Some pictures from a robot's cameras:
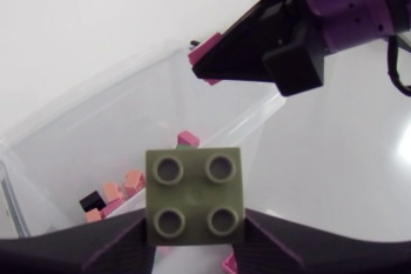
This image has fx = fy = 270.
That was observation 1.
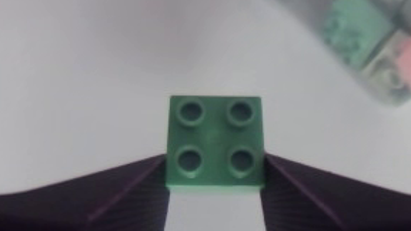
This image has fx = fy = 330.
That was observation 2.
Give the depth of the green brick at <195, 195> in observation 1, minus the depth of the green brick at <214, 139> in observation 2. -0.023 m
